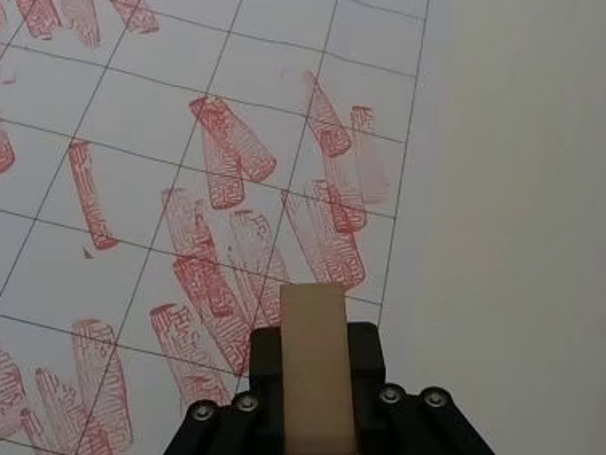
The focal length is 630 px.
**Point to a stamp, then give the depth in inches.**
column 317, row 397, 6.2in

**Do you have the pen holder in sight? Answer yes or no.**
No

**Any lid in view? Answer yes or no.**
No

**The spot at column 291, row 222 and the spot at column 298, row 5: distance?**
Approximately 4.0in.

